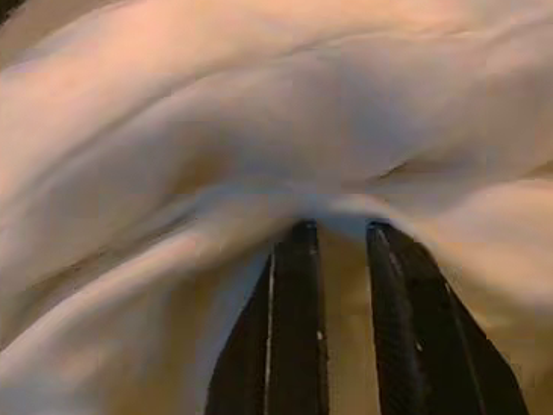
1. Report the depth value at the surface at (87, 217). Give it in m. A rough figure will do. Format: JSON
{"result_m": 0.09}
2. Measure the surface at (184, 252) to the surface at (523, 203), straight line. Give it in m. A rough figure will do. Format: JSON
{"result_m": 0.06}
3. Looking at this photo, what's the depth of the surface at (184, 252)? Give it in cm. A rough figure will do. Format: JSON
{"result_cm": 9}
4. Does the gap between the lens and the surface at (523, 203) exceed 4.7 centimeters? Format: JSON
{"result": true}
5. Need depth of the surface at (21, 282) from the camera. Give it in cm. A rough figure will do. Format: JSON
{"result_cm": 9}
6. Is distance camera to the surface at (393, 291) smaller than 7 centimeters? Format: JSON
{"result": false}
